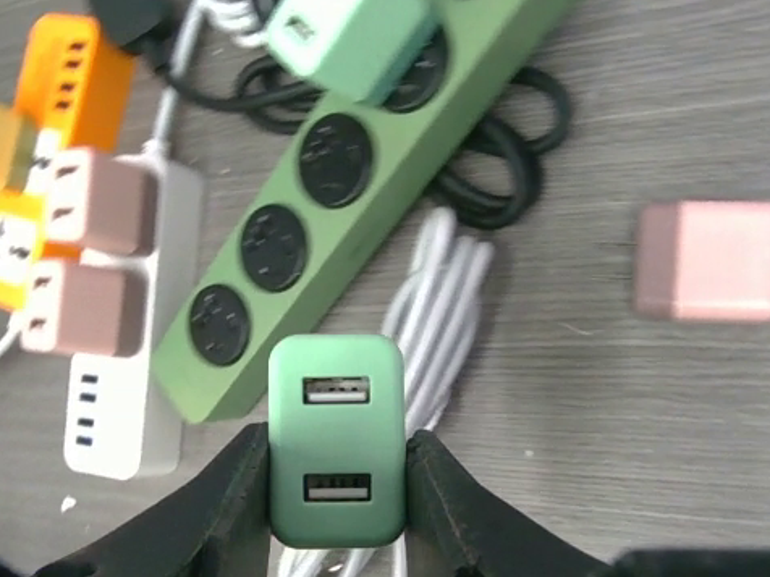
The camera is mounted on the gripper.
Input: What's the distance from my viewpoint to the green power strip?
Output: About 26.4 centimetres from the camera.
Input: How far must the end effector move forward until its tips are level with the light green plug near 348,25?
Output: Roughly 13.2 centimetres.
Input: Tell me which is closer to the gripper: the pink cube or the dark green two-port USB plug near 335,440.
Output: The dark green two-port USB plug.
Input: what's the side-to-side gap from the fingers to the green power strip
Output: Probably 0.5 centimetres to the right.
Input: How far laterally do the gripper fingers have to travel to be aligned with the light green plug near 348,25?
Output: Looks like 0.3 centimetres to the right.
